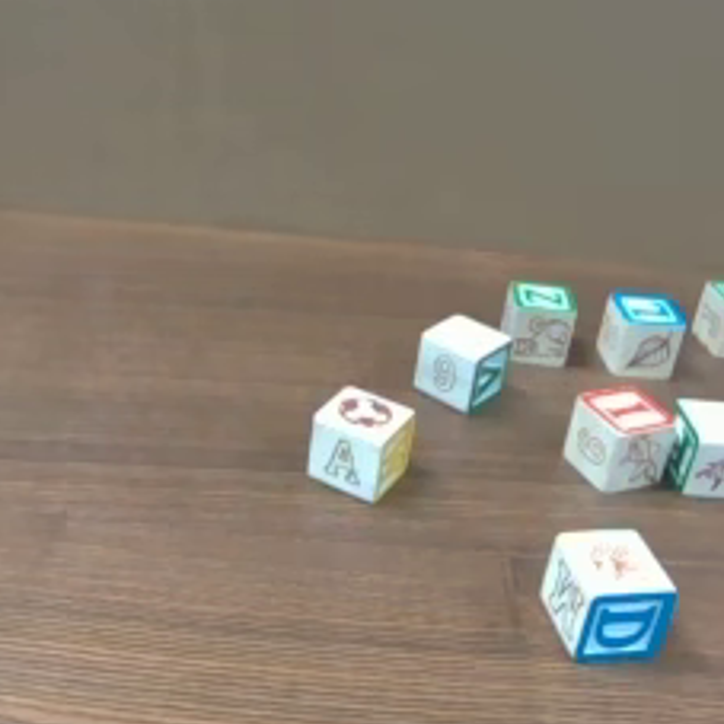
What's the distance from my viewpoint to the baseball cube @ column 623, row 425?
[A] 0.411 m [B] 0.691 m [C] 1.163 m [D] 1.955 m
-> [A] 0.411 m
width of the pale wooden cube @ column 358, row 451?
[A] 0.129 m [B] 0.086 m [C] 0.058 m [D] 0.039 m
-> [D] 0.039 m
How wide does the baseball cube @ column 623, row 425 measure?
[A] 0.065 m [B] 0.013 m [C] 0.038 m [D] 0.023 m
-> [C] 0.038 m
